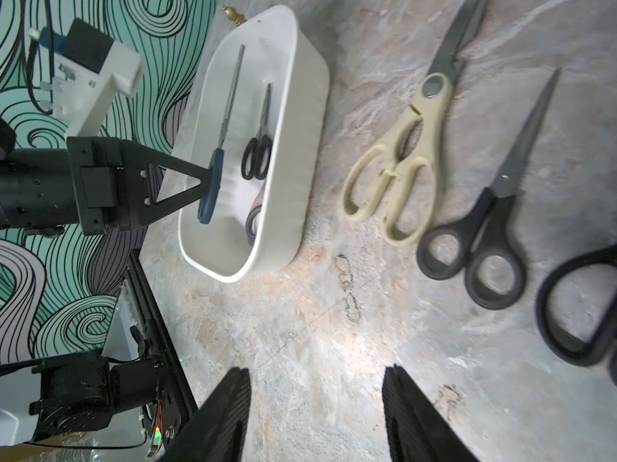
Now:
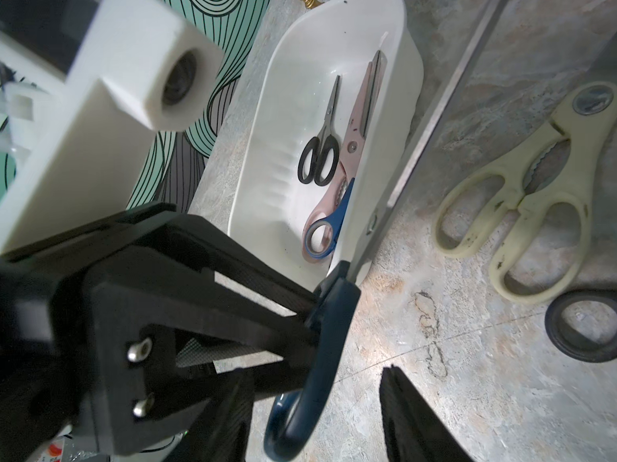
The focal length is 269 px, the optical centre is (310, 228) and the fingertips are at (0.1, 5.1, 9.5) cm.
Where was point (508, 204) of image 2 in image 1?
[387, 171]
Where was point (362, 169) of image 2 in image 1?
[274, 155]
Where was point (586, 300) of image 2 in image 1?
[441, 234]
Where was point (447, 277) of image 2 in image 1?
[356, 238]
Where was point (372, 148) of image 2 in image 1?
[282, 137]
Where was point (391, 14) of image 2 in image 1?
[292, 28]
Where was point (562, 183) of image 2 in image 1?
[419, 150]
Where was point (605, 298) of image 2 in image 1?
[450, 230]
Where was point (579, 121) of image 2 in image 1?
[426, 103]
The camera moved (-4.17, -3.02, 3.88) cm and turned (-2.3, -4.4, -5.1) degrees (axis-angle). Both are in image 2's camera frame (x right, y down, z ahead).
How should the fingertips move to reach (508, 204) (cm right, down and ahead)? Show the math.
Same point in image 1: (387, 171)
Lens distortion: small
Corrected for the turn = (387, 171) rotated by (2.3, 4.4, 5.1) degrees = (416, 166)
Shift in x = 416 - 508 = -92 px
Pixels from centre = 416 - 310 = 106 px
Depth = (focal length * move right - pixels from centre * move ahead) / shift = (269 * (-4.17) - 106 * 3.88) / (-92) = (-1121.73 - 411.28) / (-92) = -1533.01 / (-92) = 16.7 cm
Right of the camera = (x - centre x) * depth / focal length = (508 - 310) * 16.7 / 269 = 12.3 cm
Down from the camera = (y - centre y) * depth / focal length = (204 - 228) * 16.7 / 269 = -1.5 cm
From the fingertips = (right, down, depth) - fingertips = (12.3, -1.5, 16.7) - (0.1, 5.1, 9.5) = (12.2, -6.6, 7.2) cm
Is that point where the fingertips would close? no
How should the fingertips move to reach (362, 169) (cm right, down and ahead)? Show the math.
Same point in image 1: (274, 155)
Lens distortion: small
Corrected for the turn = (274, 155) rotated by (2.3, 4.4, 5.1) degrees = (302, 142)
Shift in x = 302 - 362 = -60 px
Pixels from centre = 302 - 310 = -8 px
Depth = (focal length * move right - pixels from centre * move ahead) / shift = (269 * (-4.17) - (-8) * 3.88) / (-60) = (-1121.73 - (-31.04)) / (-60) = -1090.69 / (-60) = 18.2 cm
Right of the camera ~ 3.5 cm
Down from the camera ~ -3.7 cm
From the fingertips = (right, down, depth) - fingertips = (3.5, -3.7, 18.2) - (0.1, 5.1, 9.5) = (3.4, -8.8, 8.7) cm
Is that point where the fingertips would close? no
